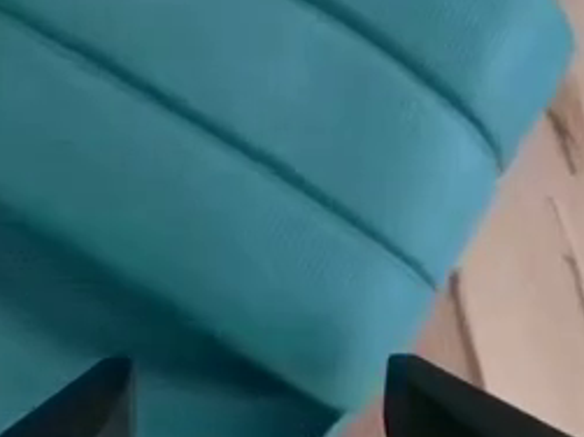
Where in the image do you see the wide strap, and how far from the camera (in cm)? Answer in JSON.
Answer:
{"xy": [208, 140], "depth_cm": 11.7}

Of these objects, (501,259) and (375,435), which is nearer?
(375,435)

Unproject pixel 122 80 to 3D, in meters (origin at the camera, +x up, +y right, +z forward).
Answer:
(0.021, -0.026, 0.115)

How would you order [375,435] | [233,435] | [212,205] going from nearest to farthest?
[212,205], [233,435], [375,435]

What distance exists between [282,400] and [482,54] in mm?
70

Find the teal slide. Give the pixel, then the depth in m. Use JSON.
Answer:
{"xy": [184, 187], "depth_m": 0.116}

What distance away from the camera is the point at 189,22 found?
0.380 feet

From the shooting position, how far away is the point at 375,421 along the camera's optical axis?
0.166 metres

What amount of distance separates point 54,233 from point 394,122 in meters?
0.056

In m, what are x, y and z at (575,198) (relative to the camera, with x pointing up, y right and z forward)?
(0.005, 0.071, 0.200)

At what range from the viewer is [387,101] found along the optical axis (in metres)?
0.122

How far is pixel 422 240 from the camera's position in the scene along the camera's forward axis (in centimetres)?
12.6

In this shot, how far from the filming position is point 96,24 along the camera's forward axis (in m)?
0.113

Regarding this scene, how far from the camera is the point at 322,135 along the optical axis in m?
0.120

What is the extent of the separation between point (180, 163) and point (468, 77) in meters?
0.048

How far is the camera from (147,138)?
11.5 centimetres

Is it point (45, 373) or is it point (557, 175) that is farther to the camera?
point (557, 175)

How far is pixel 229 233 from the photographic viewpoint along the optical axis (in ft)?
0.385

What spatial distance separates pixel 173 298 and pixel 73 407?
0.036 metres
